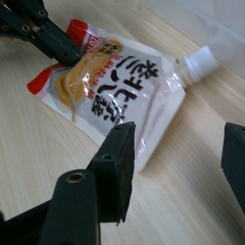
Find the depth of the white cap seen at [200, 57]. (Unit: inches)
5.8 inches
Give me the range from the camera to pixel [5, 28]. (Unit: inches)
8.2 inches
What is the range offset of pixel [29, 194] behind pixel [215, 57] (inches)?
1.3 inches
Give me the depth of pixel [187, 213]. (Unit: inches)
5.0 inches
Say the depth of pixel [77, 141]. (Unit: inches)
7.6 inches
Pixel [167, 99] is how far from the camera (inches)?
6.2 inches
